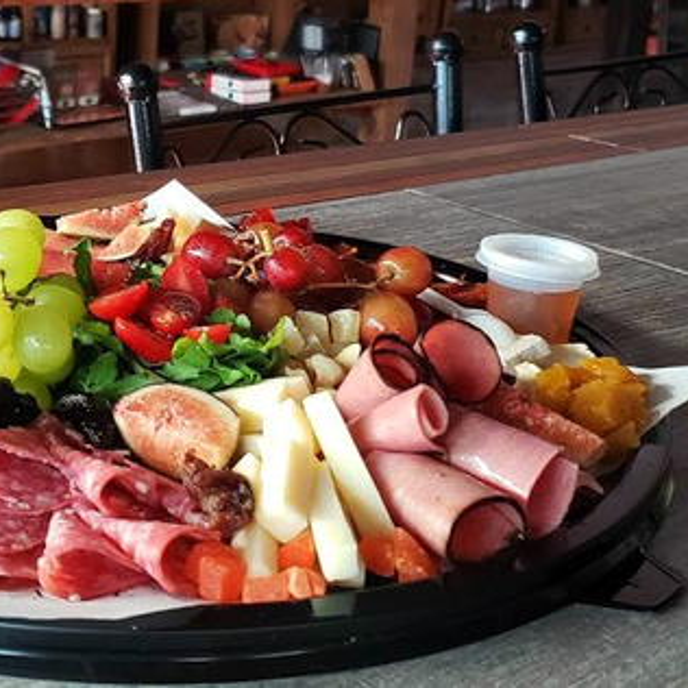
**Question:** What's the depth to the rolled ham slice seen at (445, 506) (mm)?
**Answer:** That's 768 millimeters.

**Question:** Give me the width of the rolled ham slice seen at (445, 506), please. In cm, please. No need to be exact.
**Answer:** About 3 centimeters across.

